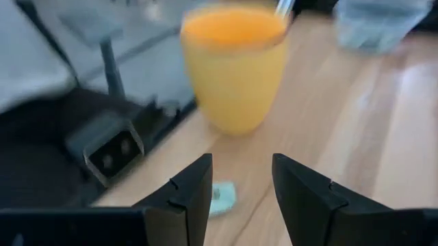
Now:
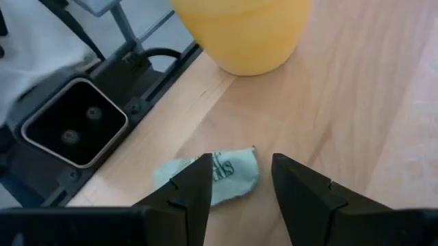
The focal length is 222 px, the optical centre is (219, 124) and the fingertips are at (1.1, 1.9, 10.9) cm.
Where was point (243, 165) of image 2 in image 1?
[226, 193]
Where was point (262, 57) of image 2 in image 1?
[244, 116]
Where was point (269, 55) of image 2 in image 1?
[248, 115]
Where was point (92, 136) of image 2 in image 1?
[119, 160]
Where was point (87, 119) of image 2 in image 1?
[121, 147]
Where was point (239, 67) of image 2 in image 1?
[227, 122]
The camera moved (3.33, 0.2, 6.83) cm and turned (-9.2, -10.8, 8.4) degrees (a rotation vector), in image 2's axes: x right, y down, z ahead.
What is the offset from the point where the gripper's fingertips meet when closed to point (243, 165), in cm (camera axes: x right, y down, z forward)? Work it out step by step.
In image 1: (226, 193)
Lens distortion: small
Corrected for the turn = (226, 193) rotated by (9.2, 10.8, -8.4) degrees = (275, 152)
Parallax in x = 275 - 243 = 32 px
Pixels from centre = 275 - 219 = 56 px
Depth = (focal length * move right - pixels from centre * move ahead) / parallax = (222 * 3.33 - 56 * 6.83) / 32 = (739.26 - 382.48) / 32 = 356.78 / 32 = 11.1 cm
Right of the camera = (x - centre x) * depth / focal length = (243 - 219) * 11.1 / 222 = 1.2 cm
Down from the camera = (y - centre y) * depth / focal length = (165 - 124) * 11.1 / 222 = 2.0 cm
Offset = (right, down, depth) - fingertips = (1.2, 2.0, 11.1) - (1.1, 1.9, 10.9) = (0.1, 0.1, 0.2) cm
Would closing now pinch that exact spot? yes
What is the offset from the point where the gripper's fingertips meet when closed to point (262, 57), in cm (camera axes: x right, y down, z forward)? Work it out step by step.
In image 1: (244, 116)
Lens distortion: small
Corrected for the turn = (244, 116) rotated by (9.2, 10.8, -8.4) degrees = (284, 72)
Parallax in x = 284 - 262 = 22 px
Pixels from centre = 284 - 219 = 65 px
Depth = (focal length * move right - pixels from centre * move ahead) / parallax = (222 * 3.33 - 65 * 6.83) / 22 = (739.26 - 443.95) / 22 = 295.31 / 22 = 13.4 cm
Right of the camera = (x - centre x) * depth / focal length = (262 - 219) * 13.4 / 222 = 2.6 cm
Down from the camera = (y - centre y) * depth / focal length = (57 - 124) * 13.4 / 222 = -4.0 cm
Offset = (right, down, depth) - fingertips = (2.6, -4.0, 13.4) - (1.1, 1.9, 10.9) = (1.5, -5.9, 2.5) cm
Would closing now pinch that exact spot? no
